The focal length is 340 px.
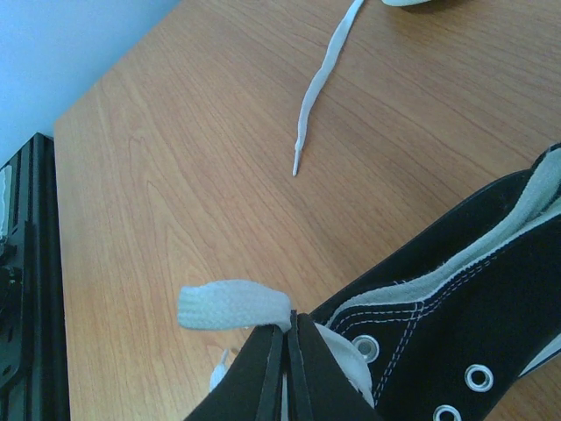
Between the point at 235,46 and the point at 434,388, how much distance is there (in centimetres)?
34.4

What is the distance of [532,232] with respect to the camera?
0.386ft

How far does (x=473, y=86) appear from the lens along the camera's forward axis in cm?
20.3

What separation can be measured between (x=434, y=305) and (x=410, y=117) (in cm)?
13.3

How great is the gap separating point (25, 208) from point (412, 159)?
0.47 m

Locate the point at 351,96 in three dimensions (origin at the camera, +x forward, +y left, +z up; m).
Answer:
(0.246, -0.051, 0.081)

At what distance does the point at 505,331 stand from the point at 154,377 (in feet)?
0.67

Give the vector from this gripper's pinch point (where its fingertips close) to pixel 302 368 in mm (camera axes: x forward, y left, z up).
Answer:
(-31, -3, 4)

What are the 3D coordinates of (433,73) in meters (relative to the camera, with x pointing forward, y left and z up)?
(0.221, -0.099, 0.089)

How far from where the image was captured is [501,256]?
12.3 cm

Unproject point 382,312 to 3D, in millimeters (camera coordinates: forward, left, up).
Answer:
(123, -37, -37)

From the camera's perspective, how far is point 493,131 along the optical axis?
0.610 feet

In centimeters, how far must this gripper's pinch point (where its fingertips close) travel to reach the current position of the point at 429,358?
6.2

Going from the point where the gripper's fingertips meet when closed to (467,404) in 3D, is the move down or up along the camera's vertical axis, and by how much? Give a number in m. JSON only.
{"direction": "down", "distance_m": 0.032}

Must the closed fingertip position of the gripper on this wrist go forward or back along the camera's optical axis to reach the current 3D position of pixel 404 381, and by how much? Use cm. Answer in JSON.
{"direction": "forward", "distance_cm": 2.7}

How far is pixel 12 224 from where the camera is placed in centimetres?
43.6

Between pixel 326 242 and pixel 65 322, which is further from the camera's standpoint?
pixel 65 322

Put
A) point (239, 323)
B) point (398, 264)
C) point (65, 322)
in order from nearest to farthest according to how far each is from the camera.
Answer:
point (239, 323)
point (398, 264)
point (65, 322)

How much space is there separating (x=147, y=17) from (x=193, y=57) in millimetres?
201

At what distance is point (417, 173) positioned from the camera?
0.647 ft

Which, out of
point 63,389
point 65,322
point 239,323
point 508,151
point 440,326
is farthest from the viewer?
point 65,322

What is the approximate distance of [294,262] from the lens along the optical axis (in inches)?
8.31

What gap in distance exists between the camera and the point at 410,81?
8.95 inches

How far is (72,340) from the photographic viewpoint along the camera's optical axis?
278 millimetres

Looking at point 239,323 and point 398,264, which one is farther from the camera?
point 398,264

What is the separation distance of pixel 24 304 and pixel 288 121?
299 millimetres
